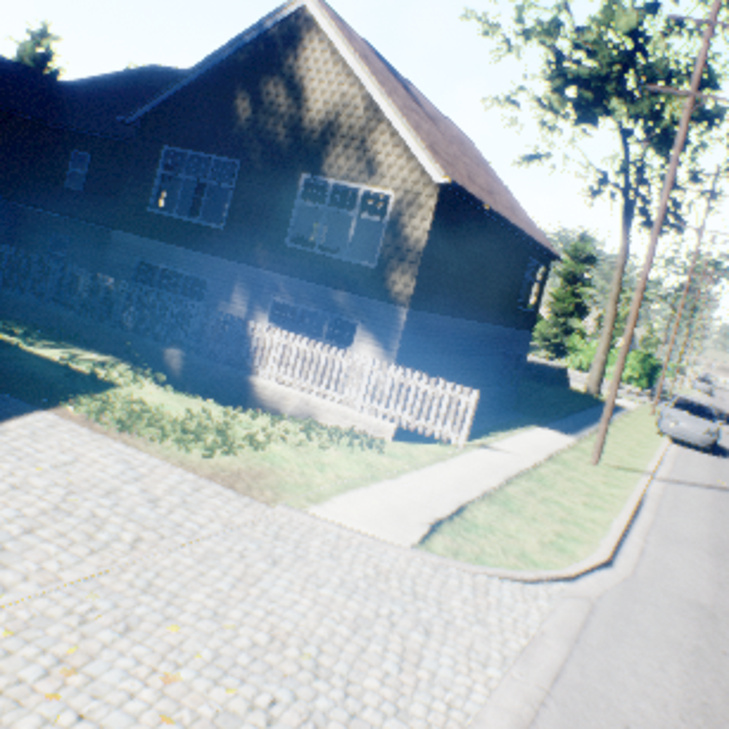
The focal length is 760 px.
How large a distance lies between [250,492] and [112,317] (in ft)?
39.2

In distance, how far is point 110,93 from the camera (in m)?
33.0

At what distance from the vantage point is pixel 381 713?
570cm

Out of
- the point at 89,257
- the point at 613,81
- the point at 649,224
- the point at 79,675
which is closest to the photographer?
the point at 79,675

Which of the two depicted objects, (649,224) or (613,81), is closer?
(613,81)

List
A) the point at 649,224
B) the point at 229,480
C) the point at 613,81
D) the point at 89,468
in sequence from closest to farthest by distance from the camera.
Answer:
the point at 89,468 → the point at 229,480 → the point at 613,81 → the point at 649,224

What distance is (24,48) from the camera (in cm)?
5050

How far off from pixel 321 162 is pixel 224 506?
1341 centimetres

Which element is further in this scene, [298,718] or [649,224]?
[649,224]

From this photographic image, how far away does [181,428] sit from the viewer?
11950mm

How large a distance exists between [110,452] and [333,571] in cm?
376

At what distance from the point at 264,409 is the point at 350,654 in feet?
39.7

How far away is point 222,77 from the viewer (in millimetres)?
21793

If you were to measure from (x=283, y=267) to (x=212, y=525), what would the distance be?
13231 millimetres

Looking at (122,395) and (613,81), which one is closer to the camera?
(122,395)

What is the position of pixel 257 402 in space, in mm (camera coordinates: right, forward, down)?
(-2528, 18272, 817)

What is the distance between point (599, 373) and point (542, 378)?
3.19 metres

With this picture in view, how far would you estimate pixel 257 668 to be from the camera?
5787 mm

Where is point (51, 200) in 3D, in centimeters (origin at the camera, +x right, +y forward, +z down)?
(-1259, 3017, -670)

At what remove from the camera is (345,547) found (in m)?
8.74

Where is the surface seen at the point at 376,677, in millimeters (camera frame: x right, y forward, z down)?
(97, 6154, 2390)

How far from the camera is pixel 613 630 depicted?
333 inches

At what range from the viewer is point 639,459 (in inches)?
818
